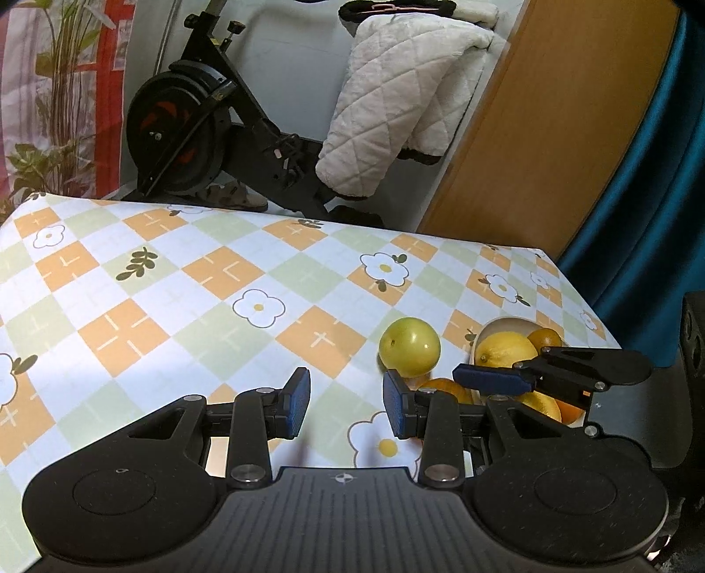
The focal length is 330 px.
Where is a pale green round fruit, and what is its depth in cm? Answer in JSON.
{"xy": [410, 347], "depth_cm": 23.1}
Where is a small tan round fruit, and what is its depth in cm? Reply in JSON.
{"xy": [544, 337], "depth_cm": 28.7}
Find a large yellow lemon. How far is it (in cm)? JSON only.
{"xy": [502, 349], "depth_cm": 23.6}
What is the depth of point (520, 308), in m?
0.391
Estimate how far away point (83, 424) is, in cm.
14.4
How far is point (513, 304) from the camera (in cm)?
38.9
